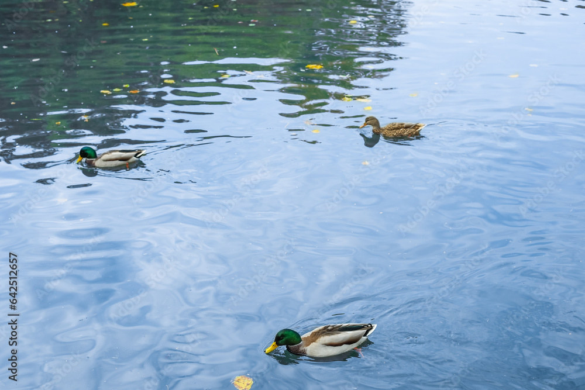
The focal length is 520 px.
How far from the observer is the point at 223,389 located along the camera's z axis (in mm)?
4535

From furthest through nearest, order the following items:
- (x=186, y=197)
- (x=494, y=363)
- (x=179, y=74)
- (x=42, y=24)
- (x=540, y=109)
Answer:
(x=42, y=24), (x=179, y=74), (x=540, y=109), (x=186, y=197), (x=494, y=363)

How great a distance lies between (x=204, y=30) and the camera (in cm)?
1474

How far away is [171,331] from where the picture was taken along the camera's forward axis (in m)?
5.18

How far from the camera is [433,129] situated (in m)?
8.93

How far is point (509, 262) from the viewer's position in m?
5.95

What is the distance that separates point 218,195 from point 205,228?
29.7 inches

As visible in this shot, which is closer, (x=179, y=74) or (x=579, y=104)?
(x=579, y=104)

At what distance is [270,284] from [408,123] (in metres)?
4.11

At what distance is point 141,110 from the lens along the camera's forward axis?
9.96 metres

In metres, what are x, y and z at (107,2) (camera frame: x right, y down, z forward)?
(-6.09, -6.35, 17.19)

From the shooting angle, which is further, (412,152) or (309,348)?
(412,152)

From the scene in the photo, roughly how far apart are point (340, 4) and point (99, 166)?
12.1 meters

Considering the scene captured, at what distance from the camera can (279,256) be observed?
6191mm

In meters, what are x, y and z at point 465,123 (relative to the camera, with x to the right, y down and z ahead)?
(3.02, -1.26, 9.10)

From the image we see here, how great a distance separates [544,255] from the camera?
19.9 feet

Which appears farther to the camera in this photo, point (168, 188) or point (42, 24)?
point (42, 24)

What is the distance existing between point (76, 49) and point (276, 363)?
11.2 meters

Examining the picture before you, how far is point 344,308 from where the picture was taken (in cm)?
539

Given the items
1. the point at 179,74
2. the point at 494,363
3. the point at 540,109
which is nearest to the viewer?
the point at 494,363

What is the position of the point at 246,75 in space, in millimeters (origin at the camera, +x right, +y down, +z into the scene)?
(-1022, -2668, 11594)

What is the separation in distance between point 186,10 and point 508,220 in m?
13.2

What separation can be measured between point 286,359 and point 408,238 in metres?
2.40
